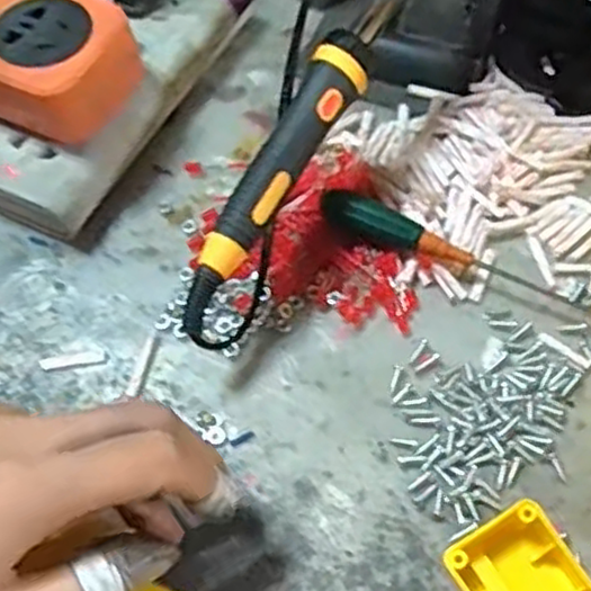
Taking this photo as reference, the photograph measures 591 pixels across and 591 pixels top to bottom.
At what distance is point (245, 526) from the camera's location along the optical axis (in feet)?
1.031

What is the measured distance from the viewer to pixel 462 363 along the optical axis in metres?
0.342

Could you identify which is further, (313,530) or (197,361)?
(197,361)

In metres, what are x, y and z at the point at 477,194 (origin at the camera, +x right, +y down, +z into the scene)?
(0.091, -0.049, 0.382)

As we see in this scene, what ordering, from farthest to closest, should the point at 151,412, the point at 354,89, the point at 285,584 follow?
the point at 354,89 > the point at 285,584 > the point at 151,412

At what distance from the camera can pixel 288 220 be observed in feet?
1.237

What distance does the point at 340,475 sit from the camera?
0.322 meters

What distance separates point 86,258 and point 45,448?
0.513 ft

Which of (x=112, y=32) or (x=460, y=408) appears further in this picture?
(x=112, y=32)

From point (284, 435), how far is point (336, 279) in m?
0.078

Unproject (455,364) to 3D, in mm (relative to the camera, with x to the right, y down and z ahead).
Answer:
(73, 31, 342)

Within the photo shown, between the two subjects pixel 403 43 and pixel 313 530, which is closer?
pixel 313 530

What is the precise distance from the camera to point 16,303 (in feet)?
1.225

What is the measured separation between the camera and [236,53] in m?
0.440

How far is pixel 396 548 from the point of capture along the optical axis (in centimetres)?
30.4

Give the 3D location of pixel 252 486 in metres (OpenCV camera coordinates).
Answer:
(-0.017, 0.081, 0.322)

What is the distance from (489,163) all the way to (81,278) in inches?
7.96

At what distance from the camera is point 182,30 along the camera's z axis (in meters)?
0.413

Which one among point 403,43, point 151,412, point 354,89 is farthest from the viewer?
point 403,43

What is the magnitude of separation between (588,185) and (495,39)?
0.313 feet

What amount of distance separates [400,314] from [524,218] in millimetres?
82

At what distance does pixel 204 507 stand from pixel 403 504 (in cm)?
9.4

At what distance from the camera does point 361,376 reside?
345mm
